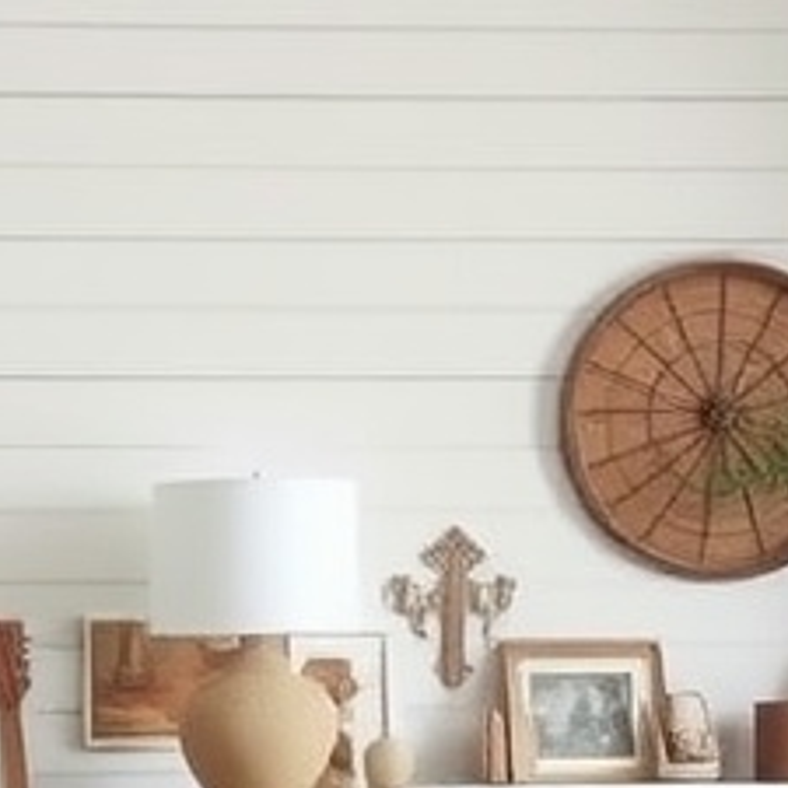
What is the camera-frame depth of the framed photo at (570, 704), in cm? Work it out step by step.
Opposite edges: (499, 713), (663, 713)
Actual size parallel to the image plane ≈ 31.4 cm
Apparent size = 663 − 499 = 164 px
Focal length ≈ 3790 px
Depth = focal length × actual size / apparent size = 3790 × 31.4 / 164 = 725.6 cm
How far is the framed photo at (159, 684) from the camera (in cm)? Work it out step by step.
Opposite edges: (81, 661), (221, 661)
Actual size parallel to the image plane ≈ 26.7 cm
Apparent size = 221 − 81 = 140 px
Depth = focal length × actual size / apparent size = 3790 × 26.7 / 140 = 722.8 cm
